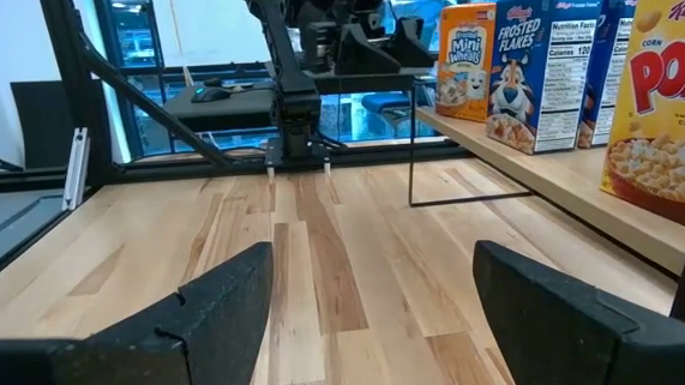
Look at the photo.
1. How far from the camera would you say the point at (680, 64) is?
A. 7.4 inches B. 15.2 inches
A.
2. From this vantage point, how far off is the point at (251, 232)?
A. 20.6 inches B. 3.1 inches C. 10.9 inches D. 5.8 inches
A.
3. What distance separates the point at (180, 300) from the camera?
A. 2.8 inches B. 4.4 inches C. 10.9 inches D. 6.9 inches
A.
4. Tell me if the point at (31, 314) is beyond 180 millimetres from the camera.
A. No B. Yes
B.
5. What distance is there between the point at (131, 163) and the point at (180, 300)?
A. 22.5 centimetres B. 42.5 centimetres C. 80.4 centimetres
C.
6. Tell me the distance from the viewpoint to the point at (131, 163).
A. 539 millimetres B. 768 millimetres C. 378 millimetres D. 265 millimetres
B.
